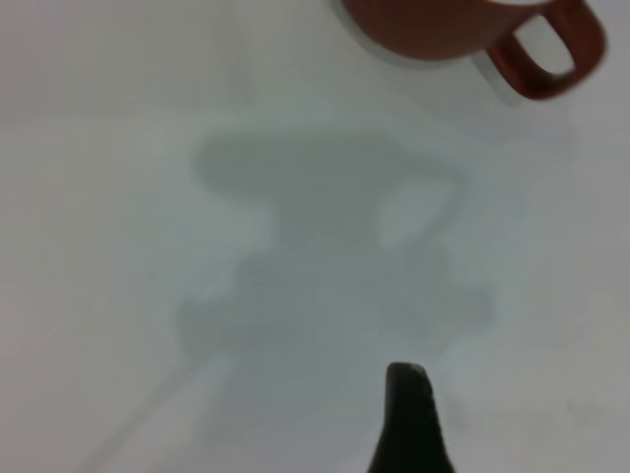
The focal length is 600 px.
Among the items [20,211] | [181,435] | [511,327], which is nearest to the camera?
[20,211]

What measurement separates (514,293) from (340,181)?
0.11 metres

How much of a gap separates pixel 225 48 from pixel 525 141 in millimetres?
151

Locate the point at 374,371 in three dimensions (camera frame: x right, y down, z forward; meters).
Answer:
(0.032, 0.064, 0.298)

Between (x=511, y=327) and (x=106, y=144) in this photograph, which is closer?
(x=106, y=144)

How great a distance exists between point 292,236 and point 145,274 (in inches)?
2.70

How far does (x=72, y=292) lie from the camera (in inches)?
10.35

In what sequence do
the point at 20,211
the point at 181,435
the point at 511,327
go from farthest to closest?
the point at 511,327
the point at 181,435
the point at 20,211

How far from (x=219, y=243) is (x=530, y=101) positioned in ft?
0.55

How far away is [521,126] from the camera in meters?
0.30

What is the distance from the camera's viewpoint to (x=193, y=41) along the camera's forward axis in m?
0.26

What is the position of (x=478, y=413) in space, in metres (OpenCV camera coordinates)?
(0.088, 0.089, 0.313)

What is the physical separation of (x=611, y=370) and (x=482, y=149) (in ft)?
0.47

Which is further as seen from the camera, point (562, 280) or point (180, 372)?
point (562, 280)

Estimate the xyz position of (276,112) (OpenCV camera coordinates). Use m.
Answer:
(-0.015, -0.058, 0.271)

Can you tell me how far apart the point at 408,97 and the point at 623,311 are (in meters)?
0.17

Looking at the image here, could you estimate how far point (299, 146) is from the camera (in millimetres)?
275

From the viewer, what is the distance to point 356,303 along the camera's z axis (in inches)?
11.46

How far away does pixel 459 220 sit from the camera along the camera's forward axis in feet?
0.97

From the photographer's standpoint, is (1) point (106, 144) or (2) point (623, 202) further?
(2) point (623, 202)

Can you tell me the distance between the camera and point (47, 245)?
0.847ft

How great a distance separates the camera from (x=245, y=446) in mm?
290

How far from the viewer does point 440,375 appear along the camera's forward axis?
0.31 m
